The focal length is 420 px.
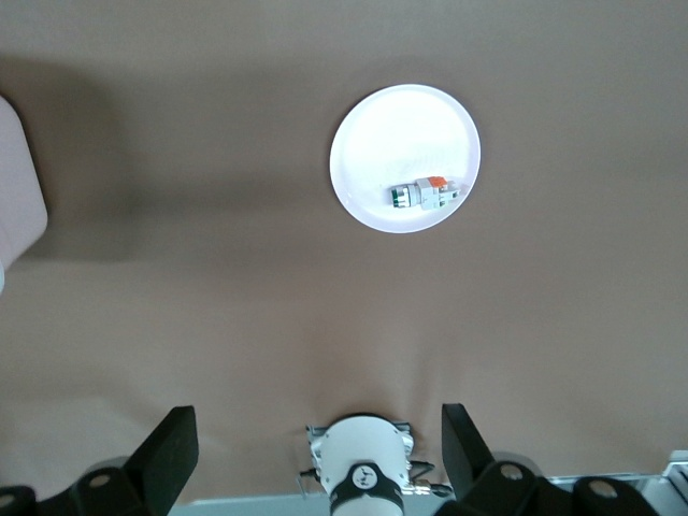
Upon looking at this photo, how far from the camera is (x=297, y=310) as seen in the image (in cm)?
62.9

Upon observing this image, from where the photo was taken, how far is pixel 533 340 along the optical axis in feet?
2.217

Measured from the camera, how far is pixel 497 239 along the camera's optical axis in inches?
22.95

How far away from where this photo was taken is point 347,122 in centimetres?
48.8

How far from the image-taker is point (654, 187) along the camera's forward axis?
1.815ft

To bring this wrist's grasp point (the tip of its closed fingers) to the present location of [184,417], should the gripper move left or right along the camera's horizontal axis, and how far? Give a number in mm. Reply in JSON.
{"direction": "left", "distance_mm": 43}

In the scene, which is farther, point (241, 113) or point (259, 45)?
point (241, 113)

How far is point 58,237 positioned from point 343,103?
42.0 cm

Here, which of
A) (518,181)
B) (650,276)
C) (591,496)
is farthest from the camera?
(650,276)

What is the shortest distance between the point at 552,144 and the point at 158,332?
0.619 metres

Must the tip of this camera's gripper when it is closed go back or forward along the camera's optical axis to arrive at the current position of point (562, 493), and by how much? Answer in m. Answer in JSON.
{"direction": "back", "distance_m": 0.062}

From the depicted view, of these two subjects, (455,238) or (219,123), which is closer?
(219,123)

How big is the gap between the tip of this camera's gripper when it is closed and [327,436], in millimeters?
634

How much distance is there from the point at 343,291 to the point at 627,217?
0.411 meters

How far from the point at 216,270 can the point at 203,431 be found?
0.349 metres

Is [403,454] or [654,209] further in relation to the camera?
[403,454]

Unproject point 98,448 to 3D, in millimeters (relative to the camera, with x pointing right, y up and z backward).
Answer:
(-463, -353, -768)

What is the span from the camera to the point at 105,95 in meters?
0.473

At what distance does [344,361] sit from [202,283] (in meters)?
0.258

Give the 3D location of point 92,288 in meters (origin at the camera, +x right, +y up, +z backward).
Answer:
(-0.367, -0.042, -0.598)

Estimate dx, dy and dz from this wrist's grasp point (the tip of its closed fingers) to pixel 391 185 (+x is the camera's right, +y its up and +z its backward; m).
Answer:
(0.069, 0.155, -0.373)

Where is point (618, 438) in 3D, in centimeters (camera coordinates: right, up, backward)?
(53.4, -35.0, -80.7)

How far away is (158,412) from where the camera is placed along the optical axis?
727mm

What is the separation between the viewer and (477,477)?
0.361ft

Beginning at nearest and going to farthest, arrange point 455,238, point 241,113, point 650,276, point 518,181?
point 241,113, point 518,181, point 455,238, point 650,276

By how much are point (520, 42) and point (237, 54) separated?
12.51 inches

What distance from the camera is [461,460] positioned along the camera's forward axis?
122 mm
